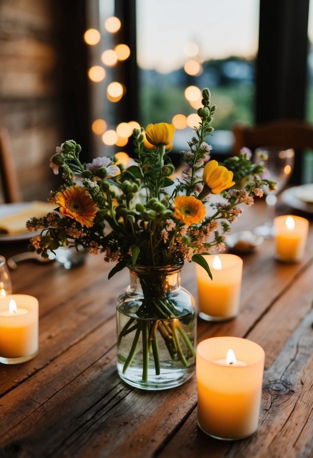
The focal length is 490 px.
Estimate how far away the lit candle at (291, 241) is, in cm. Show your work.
Endpoints: (291, 215), (291, 262)
True size ≈ 12.6 cm
Size in pixels = 262 - 215 = 47 px
Distance = focal length * true size / size in pixels = 490 * 12.6 / 47 = 131.4 cm
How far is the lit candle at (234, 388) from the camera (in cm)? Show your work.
Endpoints: (230, 336), (230, 440)
True size ≈ 13.7 cm
Size in pixels = 440 - 336 = 104 px
Distance = focal length * true size / size in pixels = 490 * 13.7 / 104 = 64.5 cm
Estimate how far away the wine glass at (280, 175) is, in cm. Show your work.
Endpoints: (273, 147), (272, 236)
True size ≈ 26.0 cm
Size in pixels = sqrt((273 - 272)^2 + (236 - 147)^2) = 89 px
Distance = focal length * true size / size in pixels = 490 * 26.0 / 89 = 143.1 cm
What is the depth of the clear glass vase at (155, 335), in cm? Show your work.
Endpoints: (155, 268), (157, 390)
True size ≈ 19.1 cm
Size in pixels = sqrt((157 - 155)^2 + (390 - 268)^2) = 122 px
Distance = focal length * true size / size in pixels = 490 * 19.1 / 122 = 76.7 cm
